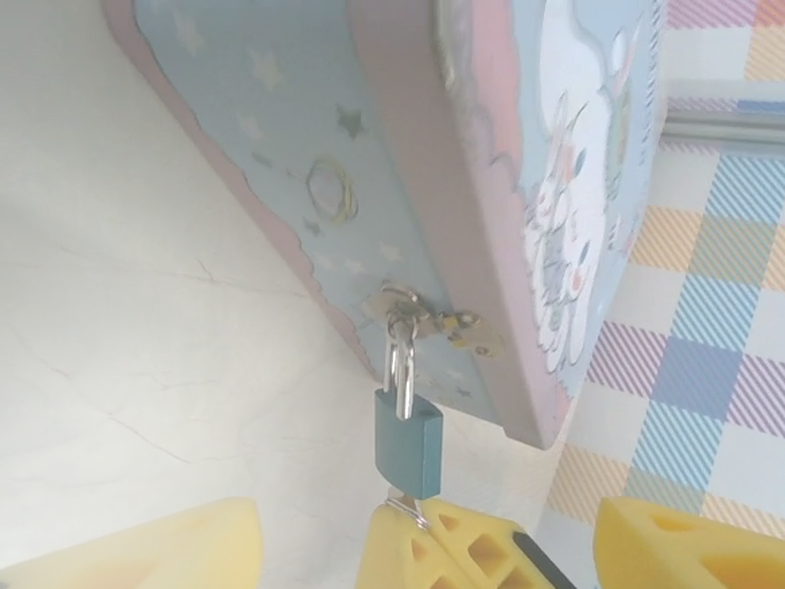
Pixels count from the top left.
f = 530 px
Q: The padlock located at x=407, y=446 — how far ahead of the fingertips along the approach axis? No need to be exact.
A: 5 cm
